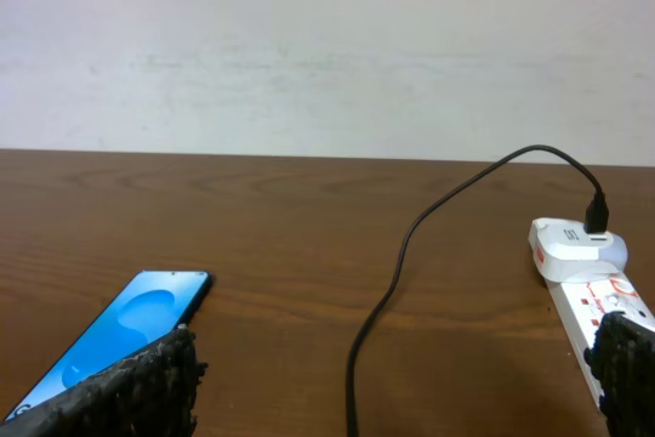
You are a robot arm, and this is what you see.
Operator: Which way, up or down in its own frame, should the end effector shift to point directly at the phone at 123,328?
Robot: down
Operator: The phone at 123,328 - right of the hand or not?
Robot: No
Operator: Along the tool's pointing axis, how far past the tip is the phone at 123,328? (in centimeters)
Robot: 17.7
